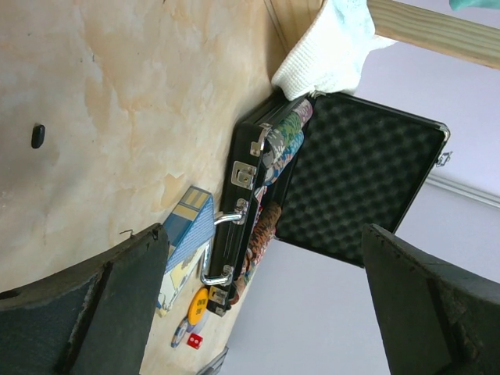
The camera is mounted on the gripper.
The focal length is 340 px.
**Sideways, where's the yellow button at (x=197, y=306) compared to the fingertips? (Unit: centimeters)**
8.7 cm to the left.

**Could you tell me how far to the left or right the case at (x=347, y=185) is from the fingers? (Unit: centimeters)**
14.1 cm to the right.

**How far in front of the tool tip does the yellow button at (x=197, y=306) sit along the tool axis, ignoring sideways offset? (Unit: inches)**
About 3.3 in.

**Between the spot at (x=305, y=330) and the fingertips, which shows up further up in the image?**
The fingertips.

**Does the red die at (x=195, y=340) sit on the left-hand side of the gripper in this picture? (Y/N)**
Y.

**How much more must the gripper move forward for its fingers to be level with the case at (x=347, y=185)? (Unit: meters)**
About 0.292 m.

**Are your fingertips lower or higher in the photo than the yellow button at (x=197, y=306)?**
Higher.

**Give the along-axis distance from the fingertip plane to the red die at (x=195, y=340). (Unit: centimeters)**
About 6.4 cm.

